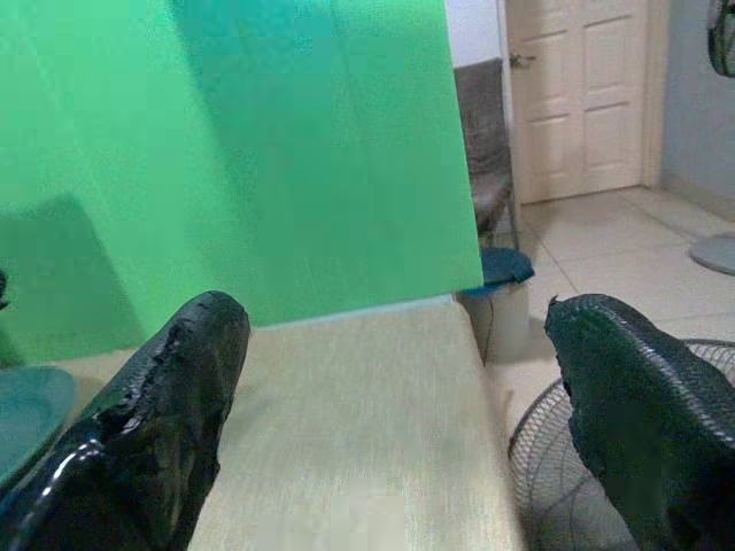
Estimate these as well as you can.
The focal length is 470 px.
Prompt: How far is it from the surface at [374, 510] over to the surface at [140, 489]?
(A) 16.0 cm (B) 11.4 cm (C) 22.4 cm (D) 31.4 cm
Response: C

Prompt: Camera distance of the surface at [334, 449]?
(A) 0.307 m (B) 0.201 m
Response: A

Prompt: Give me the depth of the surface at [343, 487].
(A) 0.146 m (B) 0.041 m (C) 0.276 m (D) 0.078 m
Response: C

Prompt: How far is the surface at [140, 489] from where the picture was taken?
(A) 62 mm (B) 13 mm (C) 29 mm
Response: A

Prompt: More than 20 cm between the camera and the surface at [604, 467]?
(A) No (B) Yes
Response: A

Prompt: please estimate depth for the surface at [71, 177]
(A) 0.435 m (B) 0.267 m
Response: A

